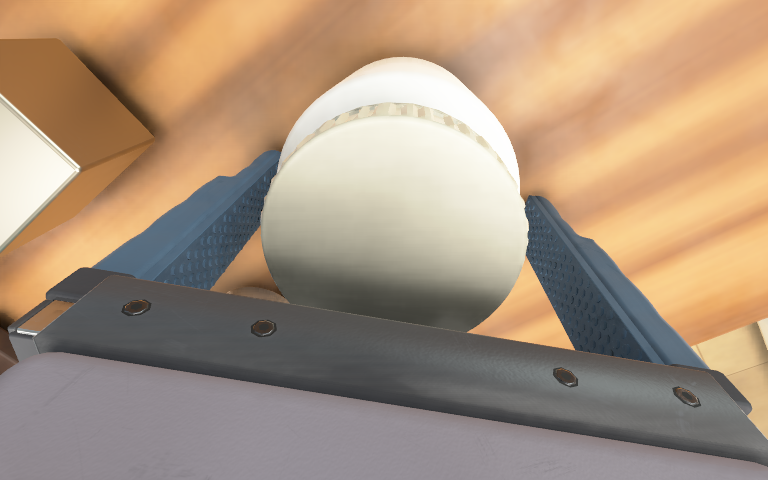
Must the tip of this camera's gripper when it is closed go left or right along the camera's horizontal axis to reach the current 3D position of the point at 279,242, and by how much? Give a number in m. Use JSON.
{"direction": "left", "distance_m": 0.038}

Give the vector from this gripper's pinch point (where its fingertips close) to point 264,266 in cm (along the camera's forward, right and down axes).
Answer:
(2.9, -8.4, 4.1)

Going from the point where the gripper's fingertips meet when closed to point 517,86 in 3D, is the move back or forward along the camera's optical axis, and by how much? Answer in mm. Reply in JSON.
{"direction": "back", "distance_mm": 29}

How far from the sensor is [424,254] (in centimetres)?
9.7

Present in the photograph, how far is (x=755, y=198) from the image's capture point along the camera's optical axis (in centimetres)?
19.6

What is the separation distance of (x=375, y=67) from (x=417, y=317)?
0.083 m

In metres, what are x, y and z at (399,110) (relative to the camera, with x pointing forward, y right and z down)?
(0.090, 0.004, -0.031)

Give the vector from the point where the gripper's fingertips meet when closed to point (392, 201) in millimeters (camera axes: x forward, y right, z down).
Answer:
(-116, -9, 15)

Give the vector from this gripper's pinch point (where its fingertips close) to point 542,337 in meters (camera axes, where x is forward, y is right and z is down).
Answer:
(0.042, 0.092, 0.088)

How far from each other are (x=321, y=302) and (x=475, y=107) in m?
0.070

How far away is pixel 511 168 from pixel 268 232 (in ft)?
0.236

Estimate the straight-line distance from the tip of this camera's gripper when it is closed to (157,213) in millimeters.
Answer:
144

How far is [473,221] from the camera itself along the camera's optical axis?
0.092m

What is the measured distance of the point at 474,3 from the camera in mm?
164

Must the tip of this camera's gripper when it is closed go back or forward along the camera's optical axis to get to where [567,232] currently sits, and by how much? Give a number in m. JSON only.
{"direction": "back", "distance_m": 0.043}

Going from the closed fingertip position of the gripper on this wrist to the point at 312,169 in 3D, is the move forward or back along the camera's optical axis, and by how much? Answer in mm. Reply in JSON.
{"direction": "back", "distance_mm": 118}

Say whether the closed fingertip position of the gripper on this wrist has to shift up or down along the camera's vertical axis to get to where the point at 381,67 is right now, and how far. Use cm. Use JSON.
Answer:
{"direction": "up", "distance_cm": 3.1}

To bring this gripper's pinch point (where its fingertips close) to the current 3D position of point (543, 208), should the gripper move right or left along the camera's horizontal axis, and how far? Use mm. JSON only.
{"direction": "right", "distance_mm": 67}

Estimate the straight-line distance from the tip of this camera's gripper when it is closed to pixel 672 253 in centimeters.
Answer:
15.4

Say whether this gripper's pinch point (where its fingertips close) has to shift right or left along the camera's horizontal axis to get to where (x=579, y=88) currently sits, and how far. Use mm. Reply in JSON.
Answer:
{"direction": "right", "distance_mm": 80}
